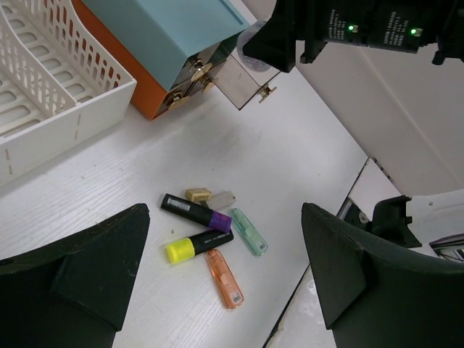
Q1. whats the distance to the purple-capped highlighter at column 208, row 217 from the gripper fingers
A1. 266mm

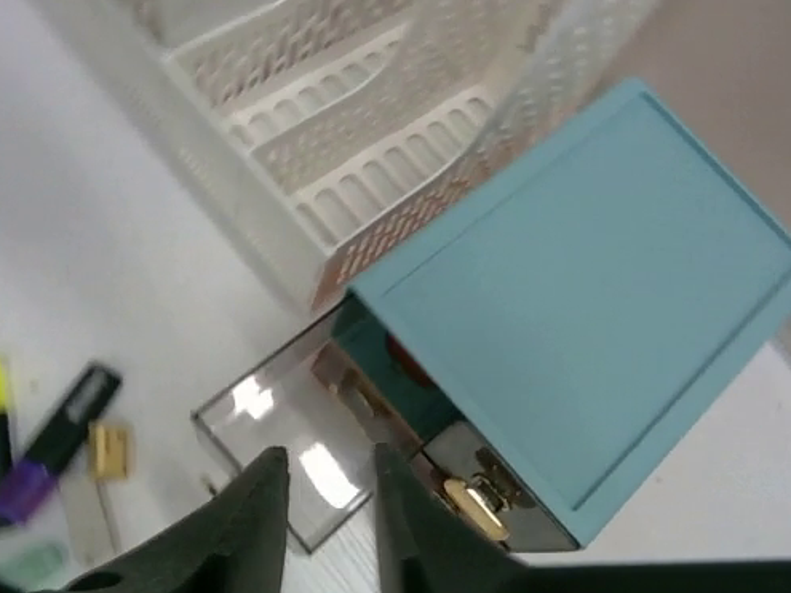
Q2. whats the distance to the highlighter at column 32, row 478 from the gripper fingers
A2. 278mm

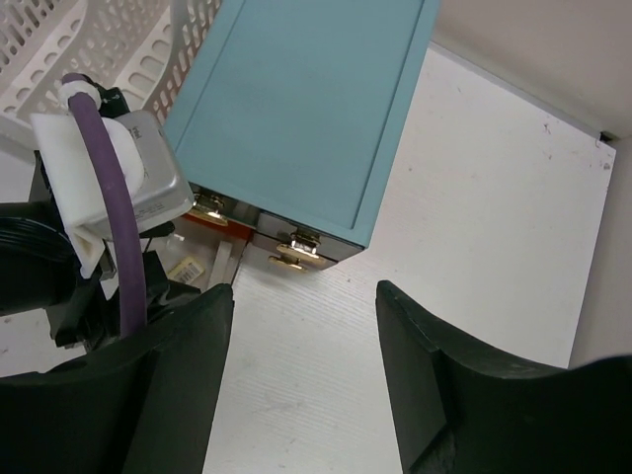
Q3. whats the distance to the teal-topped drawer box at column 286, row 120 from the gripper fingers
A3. 174mm

